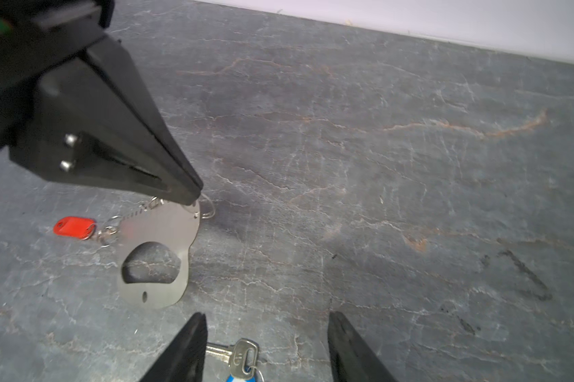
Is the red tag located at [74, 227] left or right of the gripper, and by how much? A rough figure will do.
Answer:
Left: 22 centimeters.
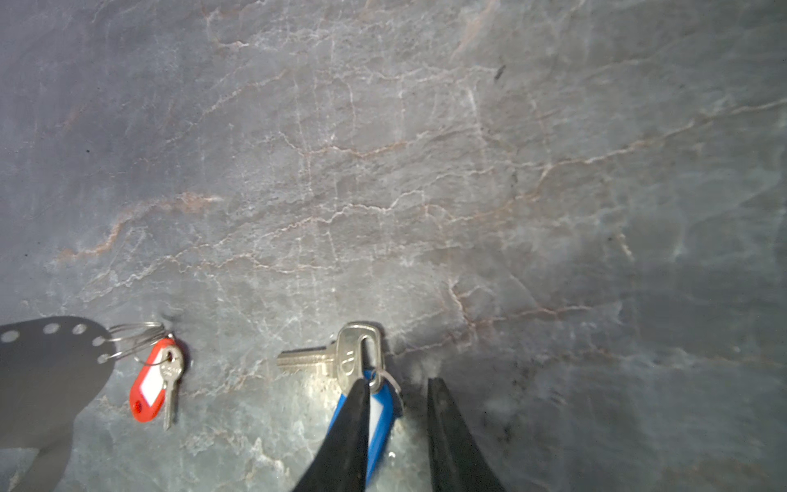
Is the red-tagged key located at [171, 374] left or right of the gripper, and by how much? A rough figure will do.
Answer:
Left: 12 centimeters.
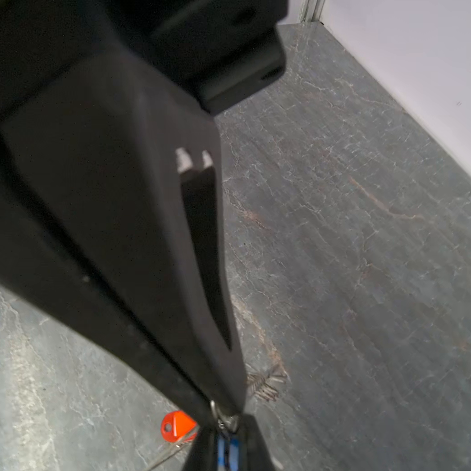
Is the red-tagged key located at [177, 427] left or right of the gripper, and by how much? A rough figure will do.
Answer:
Left: 4 centimeters.
